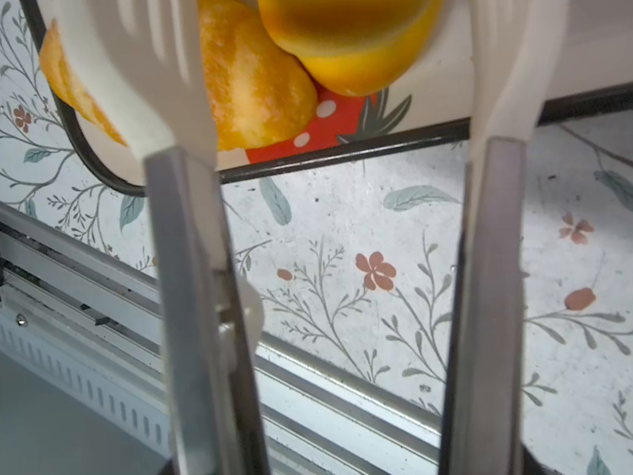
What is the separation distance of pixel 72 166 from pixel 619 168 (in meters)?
0.280

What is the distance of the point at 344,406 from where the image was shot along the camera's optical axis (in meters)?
0.224

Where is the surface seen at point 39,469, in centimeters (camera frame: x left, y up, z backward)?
(25.0, -19.3, -43.5)

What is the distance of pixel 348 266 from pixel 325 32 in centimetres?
10.3

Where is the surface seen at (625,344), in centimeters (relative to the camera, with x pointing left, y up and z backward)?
(-11.2, -3.6, -14.6)

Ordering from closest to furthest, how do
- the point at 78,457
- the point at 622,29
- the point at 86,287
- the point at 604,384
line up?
the point at 622,29
the point at 604,384
the point at 86,287
the point at 78,457

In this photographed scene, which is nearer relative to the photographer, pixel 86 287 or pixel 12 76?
pixel 12 76

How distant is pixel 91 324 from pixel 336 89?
0.256 meters

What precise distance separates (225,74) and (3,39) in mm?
197

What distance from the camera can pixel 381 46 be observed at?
11.8 cm

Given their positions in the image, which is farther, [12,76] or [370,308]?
[12,76]

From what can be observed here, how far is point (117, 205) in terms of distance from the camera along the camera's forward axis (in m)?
0.253

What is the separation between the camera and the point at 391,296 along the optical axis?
0.186 m

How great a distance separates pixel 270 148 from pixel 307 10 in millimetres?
66

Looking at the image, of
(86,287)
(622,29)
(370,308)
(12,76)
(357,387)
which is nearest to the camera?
(622,29)

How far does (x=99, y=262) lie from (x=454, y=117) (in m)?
0.240

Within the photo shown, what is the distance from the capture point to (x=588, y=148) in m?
0.128

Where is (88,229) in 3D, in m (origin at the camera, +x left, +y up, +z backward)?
(0.140, 0.007, -0.275)

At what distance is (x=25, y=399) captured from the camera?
15.72 inches

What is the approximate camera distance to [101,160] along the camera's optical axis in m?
0.222

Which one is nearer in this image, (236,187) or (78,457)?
(236,187)

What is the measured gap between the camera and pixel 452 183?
0.154 m

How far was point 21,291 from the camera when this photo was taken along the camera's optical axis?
34.1 cm
